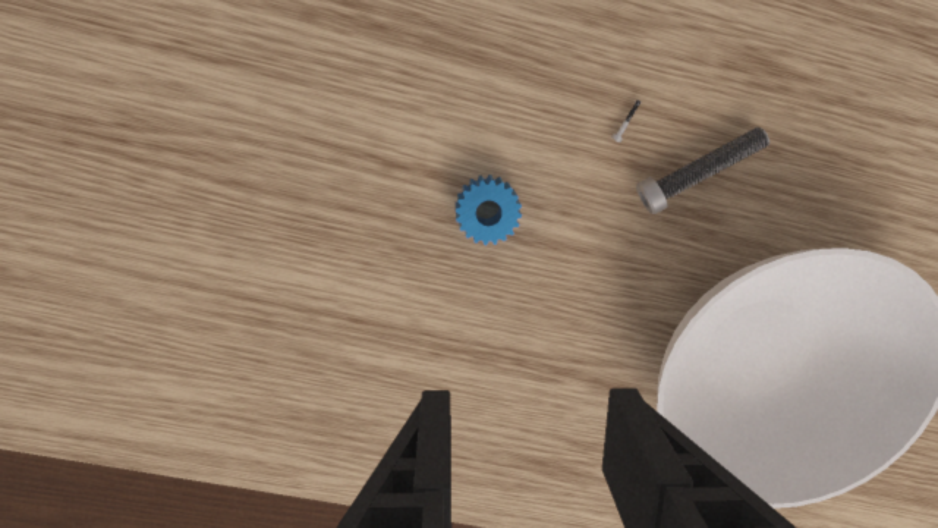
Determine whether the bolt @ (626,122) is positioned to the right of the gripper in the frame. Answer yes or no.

yes

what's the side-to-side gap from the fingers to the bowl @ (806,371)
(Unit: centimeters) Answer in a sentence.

Compared with the fingertips, the bowl @ (806,371) sits off to the side by 20.0 centimeters to the right.

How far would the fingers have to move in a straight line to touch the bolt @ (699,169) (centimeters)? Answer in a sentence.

The bolt @ (699,169) is located 21.9 centimeters from the end effector's fingertips.

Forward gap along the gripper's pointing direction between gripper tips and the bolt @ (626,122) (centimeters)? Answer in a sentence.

The axial distance from the jaws to the bolt @ (626,122) is 19.5 centimeters.

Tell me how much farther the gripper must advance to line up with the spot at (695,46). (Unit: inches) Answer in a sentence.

Only counting the approach direction, the spot at (695,46) is forward of the fingertip plane by 7.9 inches.

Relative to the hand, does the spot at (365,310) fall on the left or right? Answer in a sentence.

With the gripper as reference, the spot at (365,310) sits to the left.

